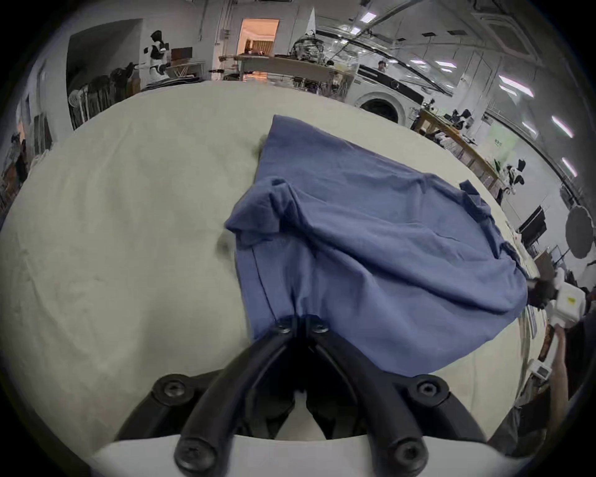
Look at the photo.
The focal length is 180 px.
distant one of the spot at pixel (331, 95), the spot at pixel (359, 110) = the spot at pixel (331, 95)
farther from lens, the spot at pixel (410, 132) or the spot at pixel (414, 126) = the spot at pixel (414, 126)
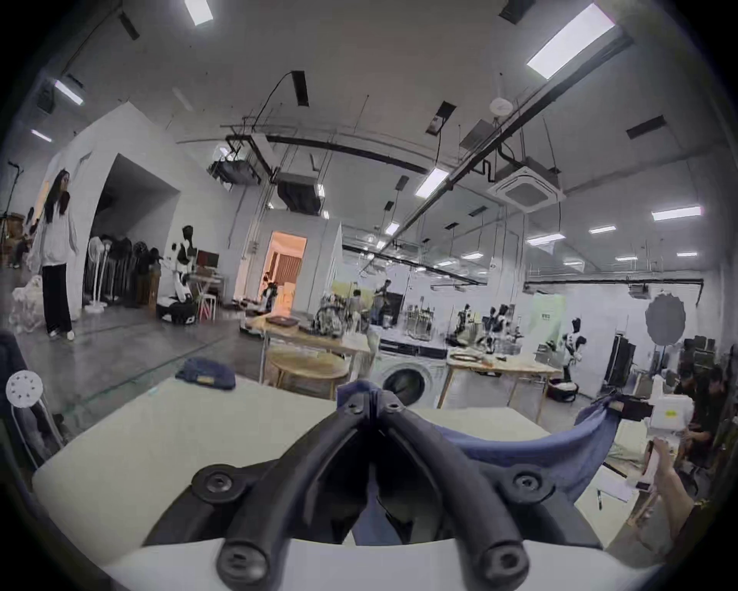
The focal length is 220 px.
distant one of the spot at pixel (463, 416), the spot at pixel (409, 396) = the spot at pixel (409, 396)
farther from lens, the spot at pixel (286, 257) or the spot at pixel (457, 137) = the spot at pixel (286, 257)
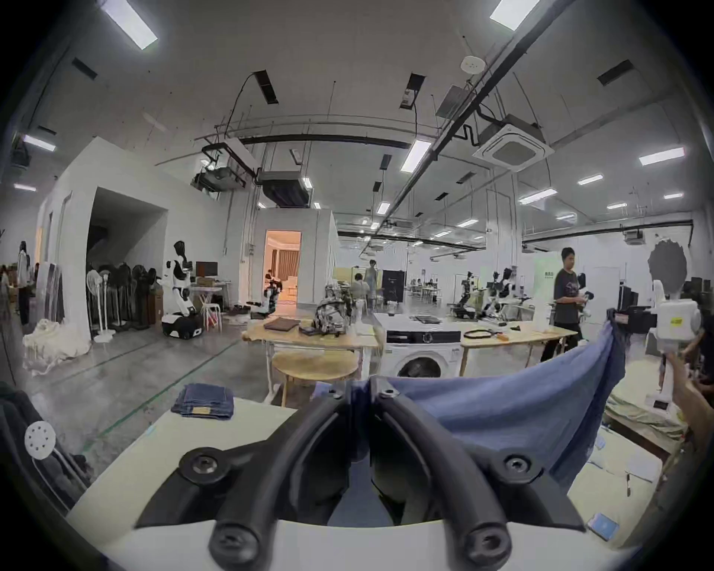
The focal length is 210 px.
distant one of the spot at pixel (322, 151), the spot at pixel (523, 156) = the spot at pixel (322, 151)
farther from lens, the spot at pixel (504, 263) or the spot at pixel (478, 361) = the spot at pixel (504, 263)
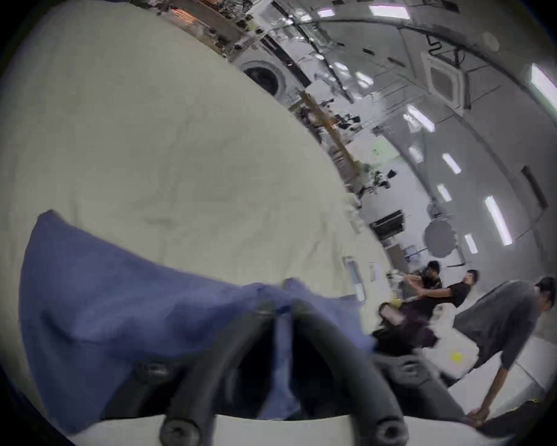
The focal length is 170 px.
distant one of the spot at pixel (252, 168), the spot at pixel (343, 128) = the spot at pixel (343, 128)
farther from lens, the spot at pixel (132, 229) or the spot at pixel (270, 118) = the spot at pixel (270, 118)
